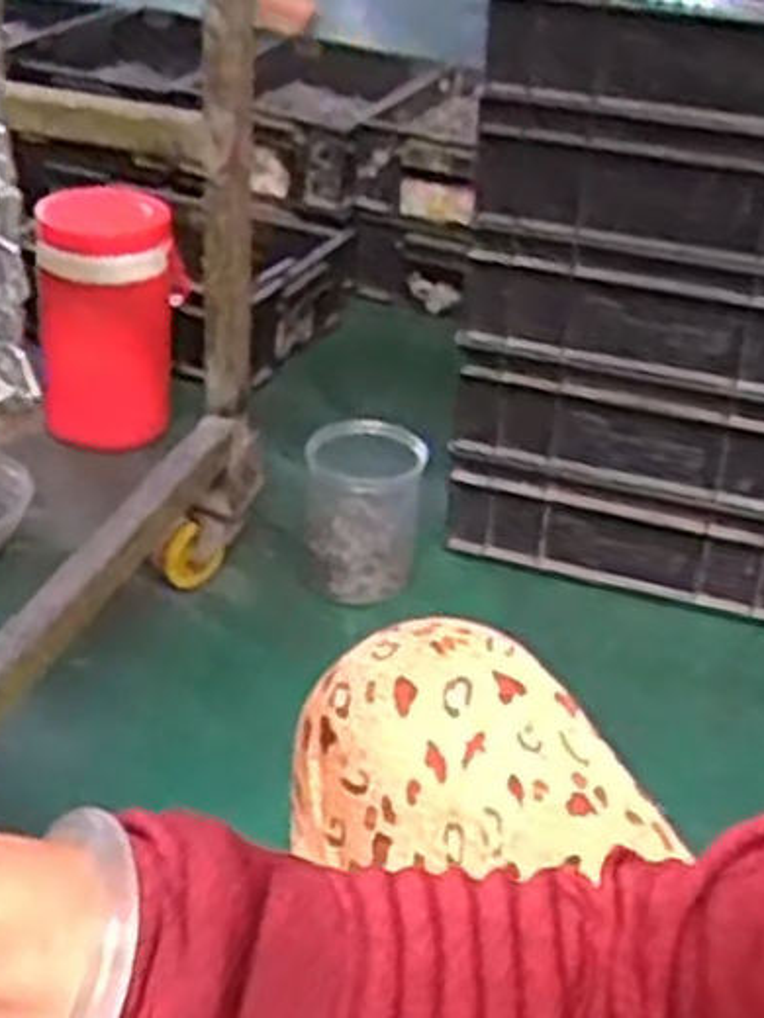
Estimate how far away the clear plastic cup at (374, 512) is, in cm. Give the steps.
Endpoints: (367, 418), (367, 605)
Actual span: about 16.7 cm
Span in pixels = 605 - 418 = 187 px
Focal length: about 1450 px
Distance from the camera = focal length * actual span / span in pixels = 1450 * 16.7 / 187 = 129.5 cm
